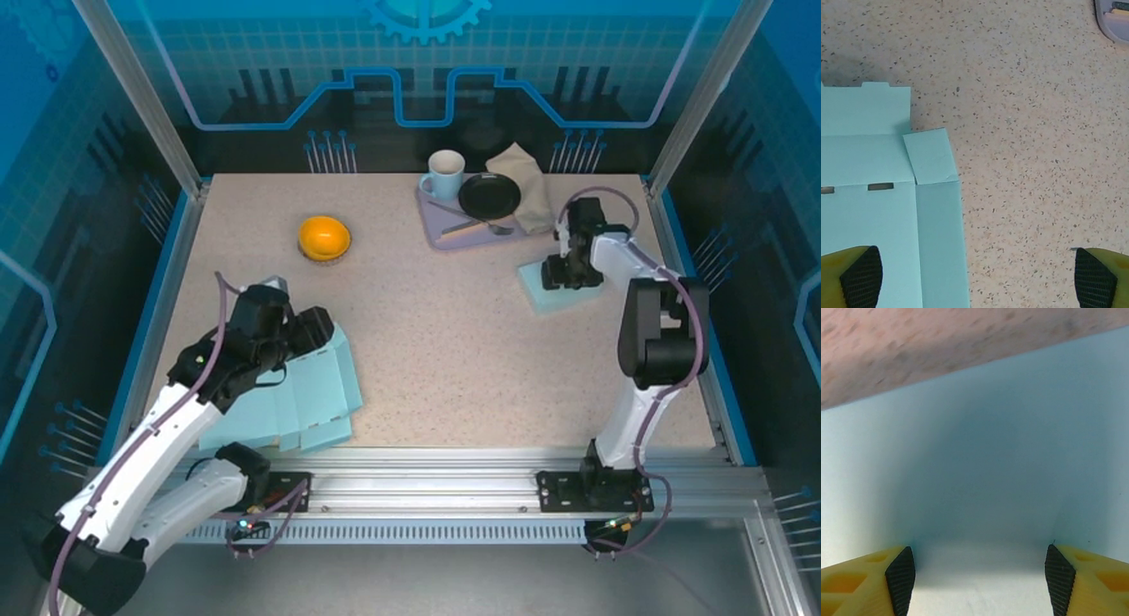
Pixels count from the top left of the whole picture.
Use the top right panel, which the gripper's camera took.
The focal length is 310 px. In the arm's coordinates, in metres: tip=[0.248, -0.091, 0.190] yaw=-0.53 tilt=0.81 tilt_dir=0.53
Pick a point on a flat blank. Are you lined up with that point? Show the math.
Flat blank: at (848, 222)
Going straight down, the gripper lands at: (882, 233)
Gap right in the picture ~ -0.026 m
Gap up in the picture ~ 0.008 m
Picture right, in the arm's axes = (cos(yaw), sin(yaw)) = (cos(-0.53), sin(-0.53)) = (0.863, -0.506)
Picture up, in the arm's axes = (-sin(yaw), cos(yaw)) = (0.506, 0.863)
Move = gap right * picture right + gap up * picture up = -0.026 * (0.863, -0.506) + 0.008 * (0.506, 0.863) = (-0.018, 0.020) m
Goal = tip + move = (0.248, -0.091) + (-0.018, 0.020) = (0.230, -0.071) m
Distance to move = sqrt((-0.018)**2 + 0.020**2) = 0.027 m
Lined up (within 0.02 m)? 0.027 >= 0.02, so no
